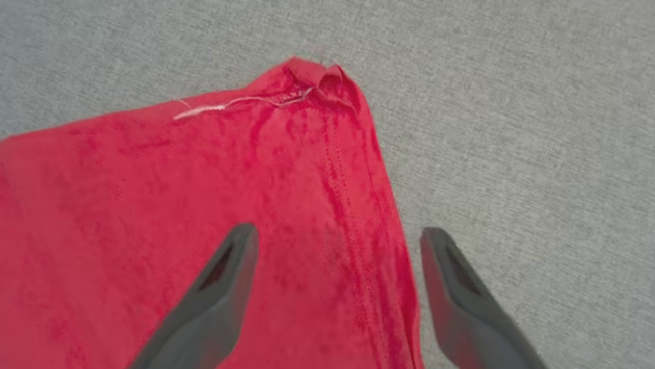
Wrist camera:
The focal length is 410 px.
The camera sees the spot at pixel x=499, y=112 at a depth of 190 mm.
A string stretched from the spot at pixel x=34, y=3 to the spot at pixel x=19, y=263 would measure 133 mm.
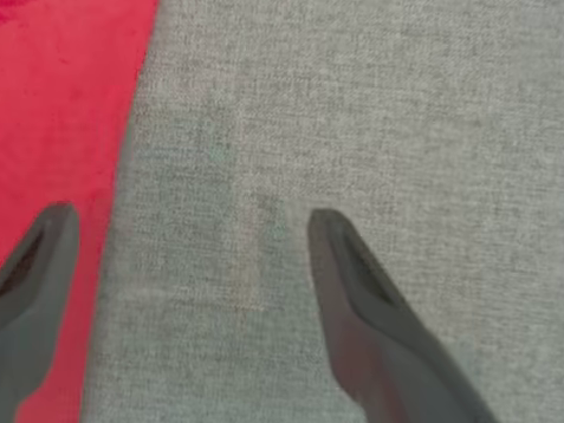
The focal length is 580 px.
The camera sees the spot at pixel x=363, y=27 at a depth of 163 mm.
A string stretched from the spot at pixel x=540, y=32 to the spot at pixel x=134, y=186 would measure 119 mm.
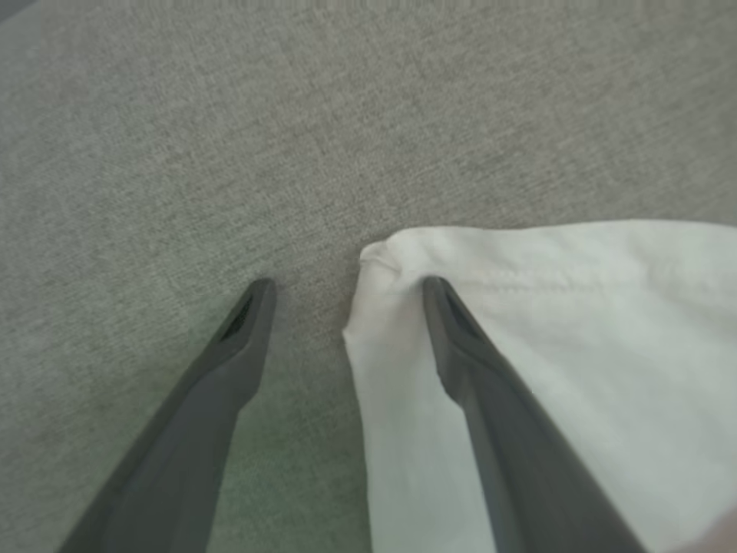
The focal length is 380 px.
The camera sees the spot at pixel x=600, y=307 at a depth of 95 mm.
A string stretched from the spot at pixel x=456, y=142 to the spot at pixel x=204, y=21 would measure 68 mm.
